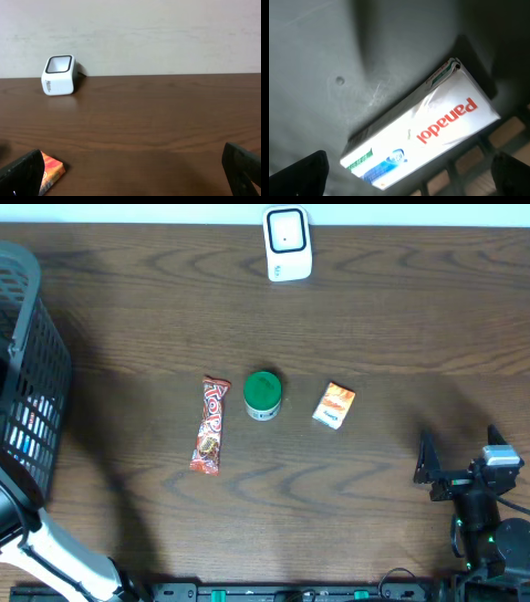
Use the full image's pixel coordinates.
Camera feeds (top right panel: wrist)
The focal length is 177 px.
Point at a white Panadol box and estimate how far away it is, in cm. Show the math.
Location: (422, 130)
Edges: (395, 106), (435, 157)
Size in the image = √((435 - 395)² + (157 - 106)²) = 65 px
Physical size ≈ 5.2 cm
Distance = focal length × physical size / size in the image = 177 × 5.2 / 65 = 14.2 cm
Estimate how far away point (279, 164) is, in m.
0.181
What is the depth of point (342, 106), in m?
0.147
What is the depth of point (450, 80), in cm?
11.4
